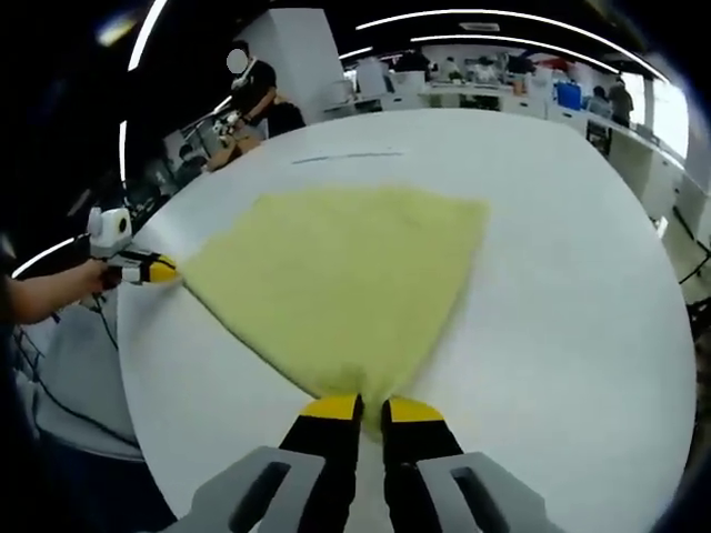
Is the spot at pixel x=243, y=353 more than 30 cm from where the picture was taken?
no
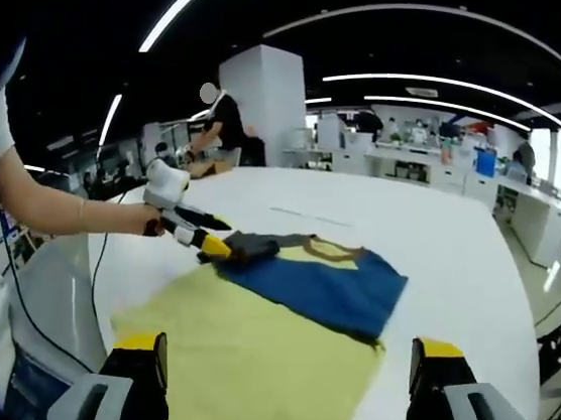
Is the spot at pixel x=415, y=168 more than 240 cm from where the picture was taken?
yes
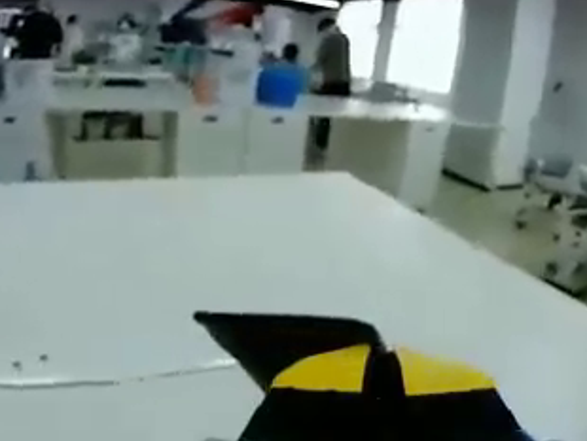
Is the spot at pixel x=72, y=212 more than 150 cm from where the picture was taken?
no
